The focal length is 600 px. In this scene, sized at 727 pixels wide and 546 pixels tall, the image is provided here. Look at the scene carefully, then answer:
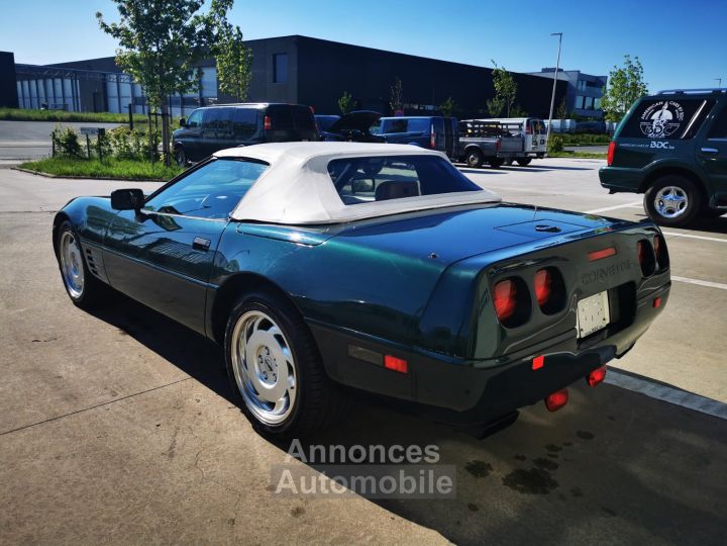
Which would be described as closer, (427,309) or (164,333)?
(427,309)

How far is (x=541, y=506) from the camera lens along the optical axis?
7.91ft

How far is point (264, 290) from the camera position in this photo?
2.78m

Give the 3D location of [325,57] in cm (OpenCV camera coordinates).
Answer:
(-277, -1576, 4353)

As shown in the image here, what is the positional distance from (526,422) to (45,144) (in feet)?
109

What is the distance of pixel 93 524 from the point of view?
226cm

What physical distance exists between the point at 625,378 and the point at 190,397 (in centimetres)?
259

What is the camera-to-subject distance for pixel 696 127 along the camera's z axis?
8.82m

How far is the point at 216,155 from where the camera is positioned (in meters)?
3.68

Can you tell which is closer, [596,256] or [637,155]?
[596,256]

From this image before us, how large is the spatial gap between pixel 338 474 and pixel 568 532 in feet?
3.20

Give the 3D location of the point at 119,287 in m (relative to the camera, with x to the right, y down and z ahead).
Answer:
(-1.66, 0.10, 4.05)

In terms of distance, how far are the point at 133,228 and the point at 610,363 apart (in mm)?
3192

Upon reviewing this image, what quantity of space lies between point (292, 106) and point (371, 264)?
13.4 metres

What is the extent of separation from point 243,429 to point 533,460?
55.7 inches

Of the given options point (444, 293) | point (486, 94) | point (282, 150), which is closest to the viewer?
point (444, 293)

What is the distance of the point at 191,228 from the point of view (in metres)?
3.31

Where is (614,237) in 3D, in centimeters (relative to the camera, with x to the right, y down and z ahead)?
(115, -16, 273)

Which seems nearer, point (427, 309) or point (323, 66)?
point (427, 309)

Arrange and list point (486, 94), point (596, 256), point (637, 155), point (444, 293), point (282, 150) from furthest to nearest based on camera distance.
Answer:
1. point (486, 94)
2. point (637, 155)
3. point (282, 150)
4. point (596, 256)
5. point (444, 293)

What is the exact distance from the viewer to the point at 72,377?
3.51m

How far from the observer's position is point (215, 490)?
8.16 ft

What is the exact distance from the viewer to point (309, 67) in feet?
141
